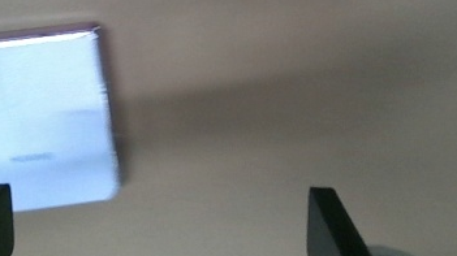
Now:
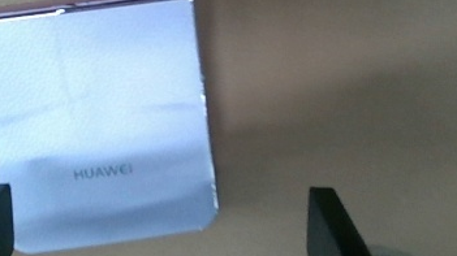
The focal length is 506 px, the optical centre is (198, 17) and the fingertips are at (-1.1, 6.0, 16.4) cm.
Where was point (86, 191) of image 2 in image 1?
[20, 171]
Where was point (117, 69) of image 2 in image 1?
[41, 85]
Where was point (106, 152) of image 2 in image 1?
[33, 144]
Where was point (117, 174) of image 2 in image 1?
[42, 159]
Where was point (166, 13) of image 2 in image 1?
[75, 47]
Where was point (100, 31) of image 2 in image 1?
[28, 59]
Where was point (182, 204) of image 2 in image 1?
[90, 181]
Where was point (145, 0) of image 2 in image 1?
[60, 37]
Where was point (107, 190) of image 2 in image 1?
[35, 170]
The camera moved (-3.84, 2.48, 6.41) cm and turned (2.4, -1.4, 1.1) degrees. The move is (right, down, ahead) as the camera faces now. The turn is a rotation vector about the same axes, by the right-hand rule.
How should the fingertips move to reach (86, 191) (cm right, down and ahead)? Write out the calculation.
Match in image 1: (20, 171)
Lens distortion: small
With the camera's turn undone = (20, 171) rotated by (-2.4, 1.4, -1.1) degrees = (35, 196)
Parallax in x = 35 − 86 = -51 px
Pixels from centre = 35 − 198 = -163 px
Depth = (focal length × move right − pixels from centre × move ahead) / parallax = (506 × (-3.84) − (-163) × 6.41) / (-51) = (-1943.04 − (-1044.83)) / (-51) = -898.21 / (-51) = 17.6 cm
Right of the camera = (x − centre x) × depth / focal length = (86 − 198) × 17.6 / 506 = -3.9 cm
Down from the camera = (y − centre y) × depth / focal length = (191 − 17) × 17.6 / 506 = 6.1 cm
Offset = (right, down, depth) − fingertips = (-3.9, 6.1, 17.6) − (-1.1, 6.0, 16.4) = (-2.8, 0.1, 1.2) cm
Between the fingers? maybe
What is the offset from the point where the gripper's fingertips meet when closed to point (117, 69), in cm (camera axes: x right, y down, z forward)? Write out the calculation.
Match in image 1: (41, 85)
Lens distortion: small
With the camera's turn undone = (41, 85) rotated by (-2.4, 1.4, -1.1) degrees = (55, 109)
Parallax in x = 55 − 117 = -62 px
Pixels from centre = 55 − 198 = -143 px
Depth = (focal length × move right − pixels from centre × move ahead) / parallax = (506 × (-3.84) − (-143) × 6.41) / (-62) = (-1943.04 − (-916.63)) / (-62) = -1026.41 / (-62) = 16.6 cm
Right of the camera = (x − centre x) × depth / focal length = (117 − 198) × 16.6 / 506 = -2.7 cm
Down from the camera = (y − centre y) × depth / focal length = (69 − 17) × 16.6 / 506 = 1.7 cm
Offset = (right, down, depth) − fingertips = (-2.7, 1.7, 16.6) − (-1.1, 6.0, 16.4) = (-1.6, -4.3, 0.2) cm
Between the fingers? no
